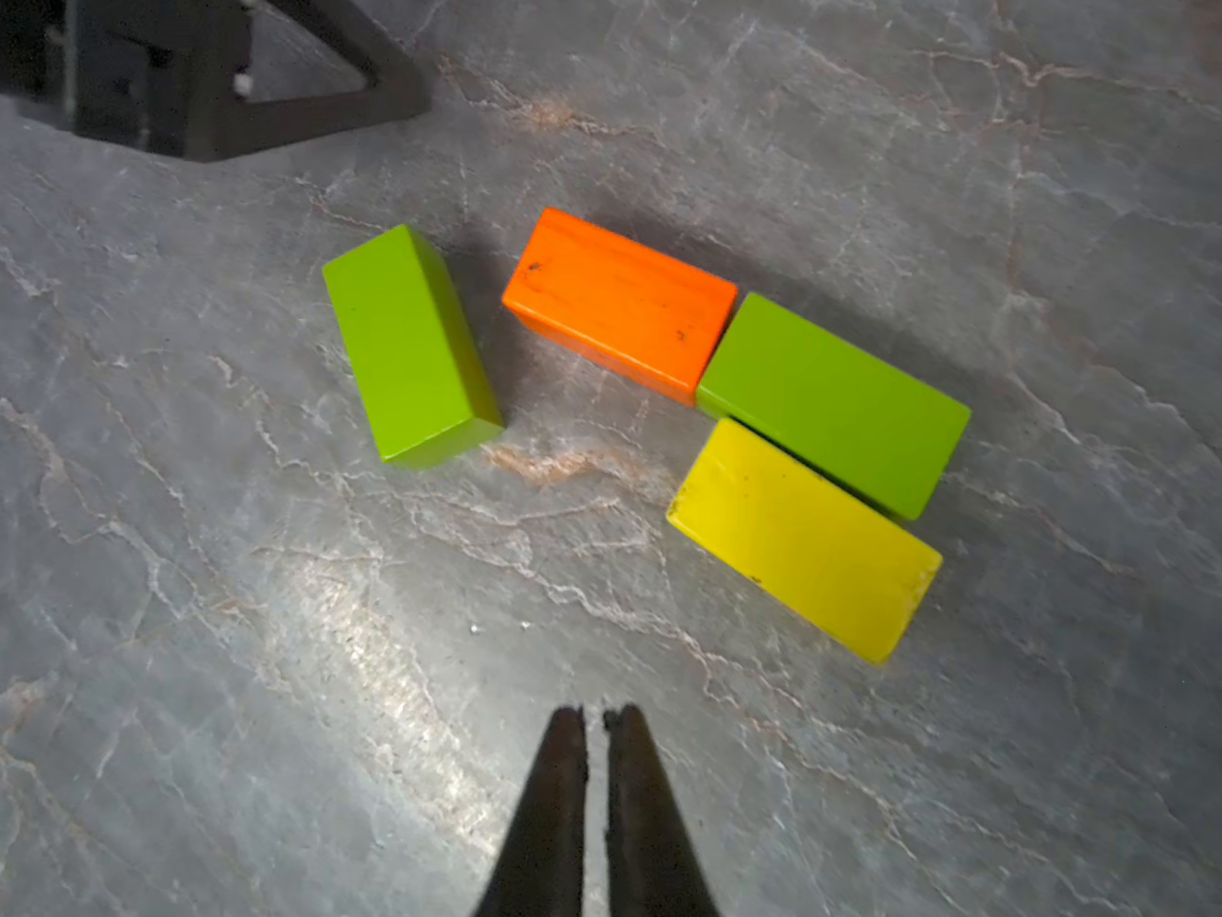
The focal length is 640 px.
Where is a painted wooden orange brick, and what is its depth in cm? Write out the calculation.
Location: (612, 298)
Edge pixels: (519, 263), (715, 346)
Size in the image = √((715 - 519)² + (346 - 263)²) = 213 px
Physical size ≈ 5.9 cm
Depth = focal length × physical size / size in the image = 640 × 5.9 / 213 = 17.7 cm
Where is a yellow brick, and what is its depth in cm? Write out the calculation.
Location: (757, 507)
Edge pixels: (769, 591), (838, 487)
Size in the image = √((838 - 769)² + (591 - 487)²) = 125 px
Physical size ≈ 2.9 cm
Depth = focal length × physical size / size in the image = 640 × 2.9 / 125 = 14.8 cm
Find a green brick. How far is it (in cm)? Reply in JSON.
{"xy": [428, 400], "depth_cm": 17.8}
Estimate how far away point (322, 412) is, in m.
0.216
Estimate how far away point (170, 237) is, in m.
0.240
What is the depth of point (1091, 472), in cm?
17.4
